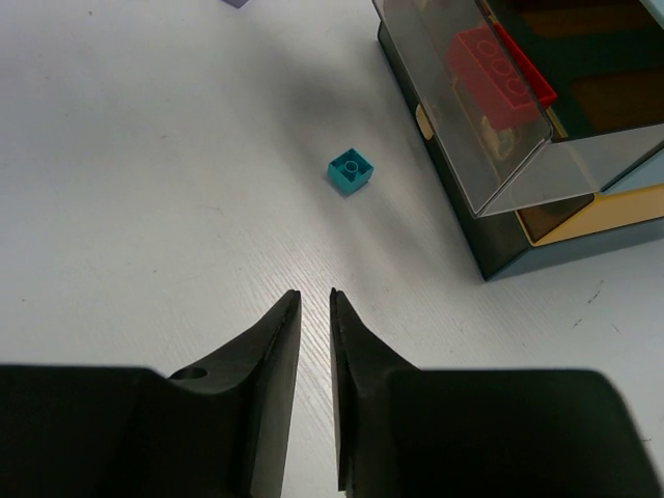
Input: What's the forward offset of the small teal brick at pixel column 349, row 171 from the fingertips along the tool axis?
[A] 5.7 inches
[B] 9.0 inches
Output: B
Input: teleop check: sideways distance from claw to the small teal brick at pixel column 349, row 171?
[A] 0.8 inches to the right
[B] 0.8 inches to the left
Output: A
